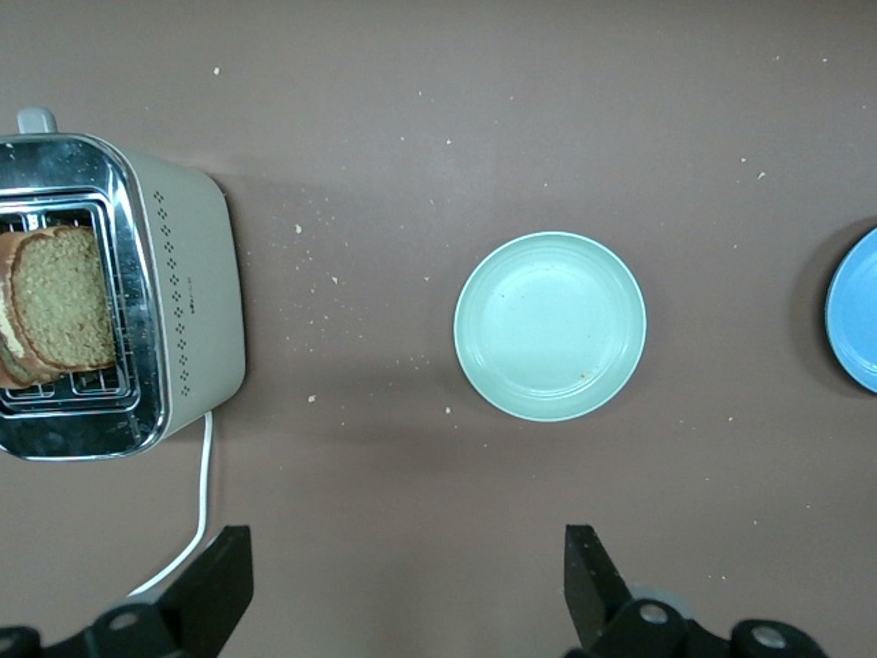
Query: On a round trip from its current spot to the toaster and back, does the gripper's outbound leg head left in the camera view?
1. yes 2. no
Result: 1. yes
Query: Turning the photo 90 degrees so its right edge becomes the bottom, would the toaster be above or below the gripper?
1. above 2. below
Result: 1. above
